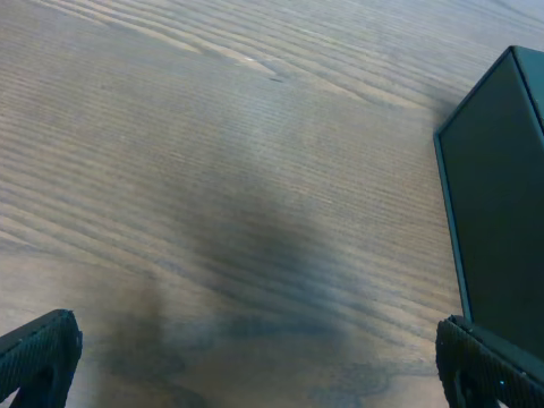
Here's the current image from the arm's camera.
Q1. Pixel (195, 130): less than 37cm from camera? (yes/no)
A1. yes

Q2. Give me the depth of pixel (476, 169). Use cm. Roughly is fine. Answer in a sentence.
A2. In camera coordinates, pixel (476, 169) has a depth of 23cm.

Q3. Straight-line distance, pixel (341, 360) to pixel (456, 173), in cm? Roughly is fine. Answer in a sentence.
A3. Going straight from pixel (341, 360) to pixel (456, 173) covers 15cm.

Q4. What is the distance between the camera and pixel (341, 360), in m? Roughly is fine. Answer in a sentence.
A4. From the viewpoint of this photo, pixel (341, 360) is 0.18m away.

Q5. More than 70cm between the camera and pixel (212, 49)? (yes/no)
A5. no

